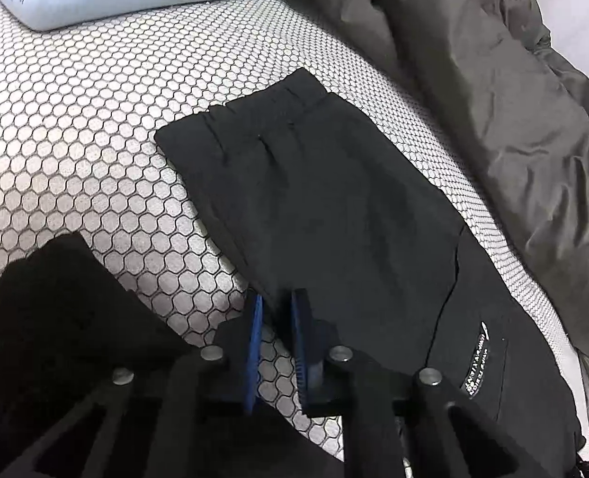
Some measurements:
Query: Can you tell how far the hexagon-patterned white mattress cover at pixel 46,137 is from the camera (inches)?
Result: roughly 4.1in
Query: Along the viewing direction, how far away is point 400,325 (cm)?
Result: roughly 18.2cm
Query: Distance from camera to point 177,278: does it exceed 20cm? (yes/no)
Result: no
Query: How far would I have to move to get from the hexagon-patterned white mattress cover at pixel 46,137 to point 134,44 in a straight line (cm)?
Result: roughly 10.9cm
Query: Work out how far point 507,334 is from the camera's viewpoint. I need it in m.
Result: roughly 0.247m
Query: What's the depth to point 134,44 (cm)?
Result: roughly 15.8cm
